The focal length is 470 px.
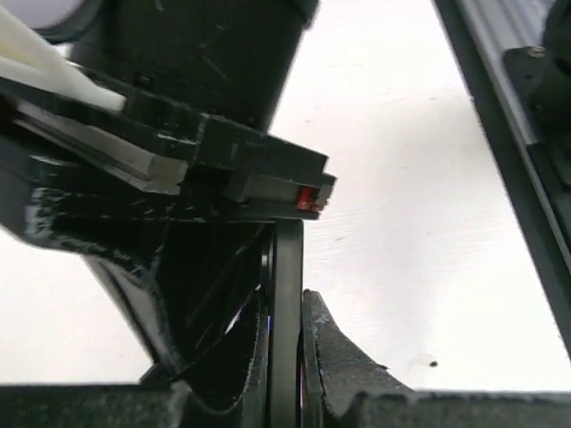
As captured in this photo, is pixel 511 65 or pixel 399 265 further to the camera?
pixel 511 65

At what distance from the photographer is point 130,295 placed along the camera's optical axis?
0.141m

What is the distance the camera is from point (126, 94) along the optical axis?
89 mm

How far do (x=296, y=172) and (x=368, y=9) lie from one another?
0.567m

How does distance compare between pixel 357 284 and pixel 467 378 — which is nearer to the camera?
pixel 467 378

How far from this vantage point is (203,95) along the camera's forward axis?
0.112 metres

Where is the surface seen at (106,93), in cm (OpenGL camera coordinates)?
(-3.3, 2.2, -8.8)

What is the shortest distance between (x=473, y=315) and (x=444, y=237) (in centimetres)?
7.8

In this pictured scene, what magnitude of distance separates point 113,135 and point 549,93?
1.620 ft

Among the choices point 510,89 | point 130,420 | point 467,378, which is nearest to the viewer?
point 130,420

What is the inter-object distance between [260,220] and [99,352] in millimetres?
323

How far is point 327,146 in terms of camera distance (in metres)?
0.505

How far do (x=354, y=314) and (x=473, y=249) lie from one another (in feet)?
0.415

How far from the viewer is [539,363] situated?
36.2cm

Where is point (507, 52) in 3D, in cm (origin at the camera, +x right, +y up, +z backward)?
(25.8, 18.7, -55.3)

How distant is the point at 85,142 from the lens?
89 millimetres

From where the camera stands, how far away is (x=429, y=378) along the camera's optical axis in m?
0.363

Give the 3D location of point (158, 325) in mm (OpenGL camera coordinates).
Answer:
(-41, -35, -149)

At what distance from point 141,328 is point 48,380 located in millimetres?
294

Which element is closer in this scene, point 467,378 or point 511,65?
point 467,378

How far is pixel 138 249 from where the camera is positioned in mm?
120

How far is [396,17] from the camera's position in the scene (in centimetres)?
61.5

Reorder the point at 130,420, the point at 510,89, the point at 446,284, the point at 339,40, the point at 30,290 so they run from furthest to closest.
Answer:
the point at 339,40, the point at 510,89, the point at 30,290, the point at 446,284, the point at 130,420
